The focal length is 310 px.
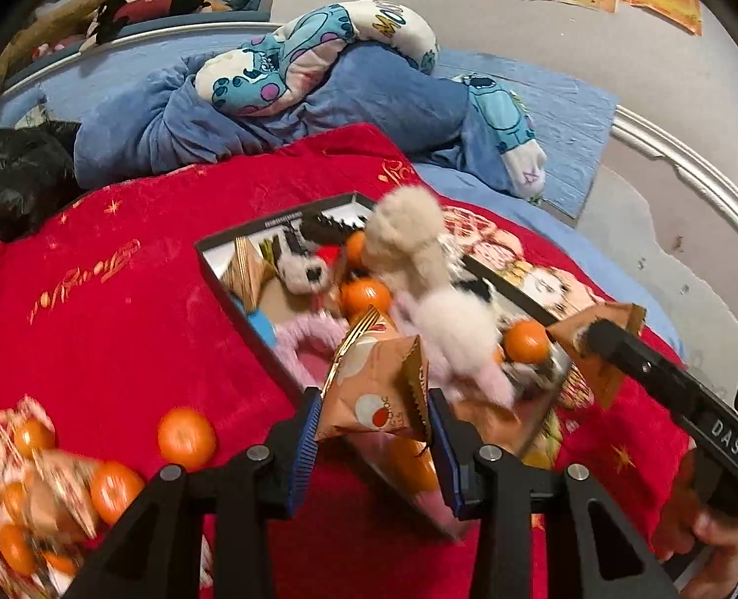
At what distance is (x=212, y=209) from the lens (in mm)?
373

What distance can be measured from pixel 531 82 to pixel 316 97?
61.2cm

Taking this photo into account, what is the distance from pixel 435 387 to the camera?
0.600ft

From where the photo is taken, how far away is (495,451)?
74 mm

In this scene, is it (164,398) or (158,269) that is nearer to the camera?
(164,398)

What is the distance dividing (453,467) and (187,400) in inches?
7.54

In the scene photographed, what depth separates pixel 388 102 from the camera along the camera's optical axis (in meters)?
0.517

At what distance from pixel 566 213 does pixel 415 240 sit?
726 millimetres

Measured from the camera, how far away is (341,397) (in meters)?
0.110

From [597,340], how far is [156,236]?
18.12 inches

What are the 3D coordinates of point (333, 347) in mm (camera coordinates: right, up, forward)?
(-23, -32, 197)

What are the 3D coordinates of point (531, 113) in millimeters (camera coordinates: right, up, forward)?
(460, 542, 656)

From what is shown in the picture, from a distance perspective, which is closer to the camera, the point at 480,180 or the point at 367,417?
the point at 367,417

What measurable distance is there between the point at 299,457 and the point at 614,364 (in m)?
0.154

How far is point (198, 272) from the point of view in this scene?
0.283 metres

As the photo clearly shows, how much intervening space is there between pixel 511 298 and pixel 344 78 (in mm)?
544

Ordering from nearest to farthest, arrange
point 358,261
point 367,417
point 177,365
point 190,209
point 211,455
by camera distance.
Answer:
point 367,417, point 211,455, point 177,365, point 358,261, point 190,209

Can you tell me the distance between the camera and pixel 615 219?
572 mm

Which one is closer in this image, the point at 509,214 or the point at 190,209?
the point at 190,209

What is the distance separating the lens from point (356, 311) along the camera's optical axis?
0.754ft

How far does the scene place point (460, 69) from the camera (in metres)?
0.759

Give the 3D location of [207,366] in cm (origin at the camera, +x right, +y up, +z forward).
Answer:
(-12.5, -5.0, 20.6)

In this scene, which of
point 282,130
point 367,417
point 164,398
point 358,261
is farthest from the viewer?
point 282,130
